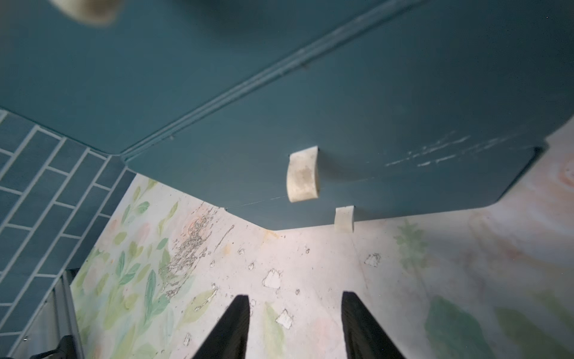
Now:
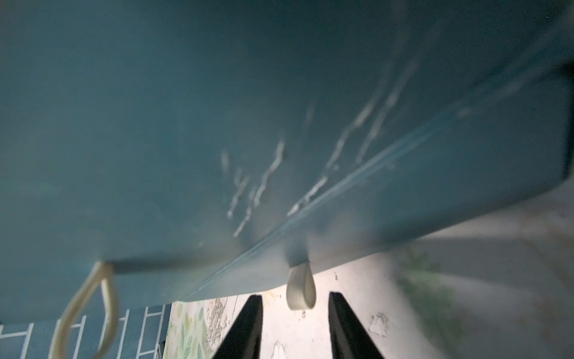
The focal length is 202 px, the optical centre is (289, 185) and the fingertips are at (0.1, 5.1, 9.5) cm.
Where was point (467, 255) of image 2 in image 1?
[439, 228]
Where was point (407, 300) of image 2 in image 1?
[397, 247]
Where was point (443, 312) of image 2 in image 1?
[418, 255]
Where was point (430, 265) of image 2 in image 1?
[417, 230]
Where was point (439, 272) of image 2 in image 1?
[421, 235]
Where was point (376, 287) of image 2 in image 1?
[376, 238]
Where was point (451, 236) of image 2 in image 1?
[433, 218]
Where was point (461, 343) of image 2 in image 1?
[424, 271]
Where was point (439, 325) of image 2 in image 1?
[413, 262]
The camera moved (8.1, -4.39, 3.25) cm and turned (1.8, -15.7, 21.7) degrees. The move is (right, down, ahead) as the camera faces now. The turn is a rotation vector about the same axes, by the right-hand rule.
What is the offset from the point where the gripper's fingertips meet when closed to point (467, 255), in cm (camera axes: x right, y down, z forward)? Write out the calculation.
Same point in image 1: (439, 228)
Lens distortion: small
Without the rotation = (439, 228) rotated by (-1.8, 15.7, -21.7) degrees = (560, 159)
Disparity in y = 159 - 255 = -96 px
Pixels from centre = 159 - 185 = -26 px
Depth = (focal length · move down - pixels from centre · move ahead) / disparity = (202 · (-4.39) - (-26) · 3.25) / (-96) = (-886.78 - (-84.5)) / (-96) = -802.28 / (-96) = 8.4 cm
Right of the camera ≈ 7.4 cm
Down from the camera ≈ 2.7 cm
Offset = (right, down, depth) - fingertips = (7.4, 2.7, 8.4) - (0.1, 5.1, 9.5) = (7.3, -2.4, -1.1) cm
Is that point where the fingertips would close? no
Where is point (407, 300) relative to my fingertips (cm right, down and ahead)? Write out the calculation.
Same point in image 1: (397, 247)
Lens distortion: small
Without the rotation = (397, 247) rotated by (-1.8, 15.7, -21.7) degrees = (506, 202)
Disparity in x = 506 - 407 = 99 px
Pixels from centre = 506 - 289 = 217 px
Depth = (focal length · move right - pixels from centre · move ahead) / disparity = (202 · 8.1 - 217 · 3.25) / 99 = (1636.2 - 705.25) / 99 = 930.95 / 99 = 9.4 cm
Right of the camera ≈ 5.5 cm
Down from the camera ≈ 5.0 cm
Offset = (right, down, depth) - fingertips = (5.5, 5.0, 9.4) - (0.1, 5.1, 9.5) = (5.4, -0.1, -0.1) cm
Is that point where the fingertips would close? no
